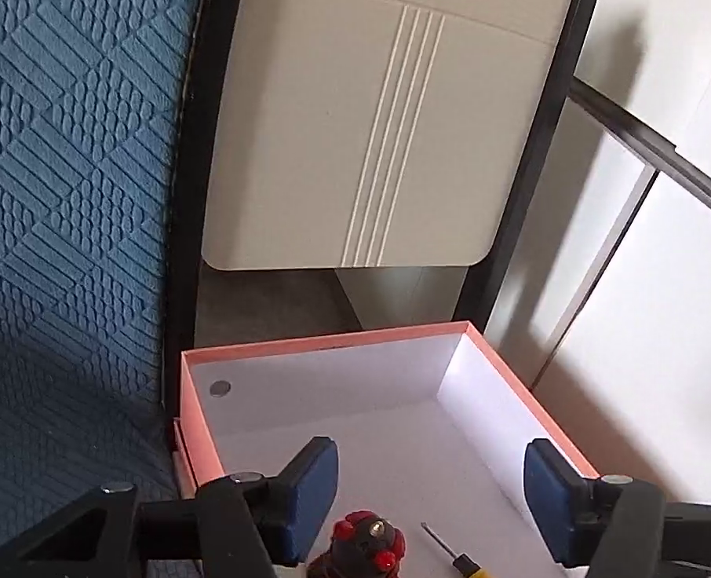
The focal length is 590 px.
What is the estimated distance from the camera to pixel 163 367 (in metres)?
0.498

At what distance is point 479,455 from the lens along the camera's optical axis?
58.2 centimetres

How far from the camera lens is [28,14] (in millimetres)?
324

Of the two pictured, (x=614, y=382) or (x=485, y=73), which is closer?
(x=485, y=73)

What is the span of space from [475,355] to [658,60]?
38.0cm

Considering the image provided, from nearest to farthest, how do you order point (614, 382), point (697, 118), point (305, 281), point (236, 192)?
point (236, 192), point (697, 118), point (614, 382), point (305, 281)

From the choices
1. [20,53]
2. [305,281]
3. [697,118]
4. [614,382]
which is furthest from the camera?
[305,281]

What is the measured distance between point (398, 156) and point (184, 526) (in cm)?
42.7

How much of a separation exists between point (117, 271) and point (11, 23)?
0.208 m

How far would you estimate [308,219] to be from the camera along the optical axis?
48.0 cm

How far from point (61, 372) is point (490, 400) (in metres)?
0.404

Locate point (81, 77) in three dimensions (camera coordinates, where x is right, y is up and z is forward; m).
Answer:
(-0.192, 0.145, 0.359)

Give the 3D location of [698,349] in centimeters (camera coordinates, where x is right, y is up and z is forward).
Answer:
(32.4, -5.5, 49.4)

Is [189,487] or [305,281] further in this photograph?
[305,281]

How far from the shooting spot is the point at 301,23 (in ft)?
1.297

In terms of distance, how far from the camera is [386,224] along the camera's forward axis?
0.515 metres

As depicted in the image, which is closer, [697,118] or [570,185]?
[697,118]

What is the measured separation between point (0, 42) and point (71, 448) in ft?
1.129

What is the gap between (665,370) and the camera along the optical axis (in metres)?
0.527

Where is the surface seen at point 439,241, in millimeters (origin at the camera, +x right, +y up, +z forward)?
(78, 45, 550)

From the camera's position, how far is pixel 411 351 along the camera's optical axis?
22.97 inches

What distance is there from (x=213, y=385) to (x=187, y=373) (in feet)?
0.158

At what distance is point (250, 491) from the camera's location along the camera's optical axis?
10.0cm
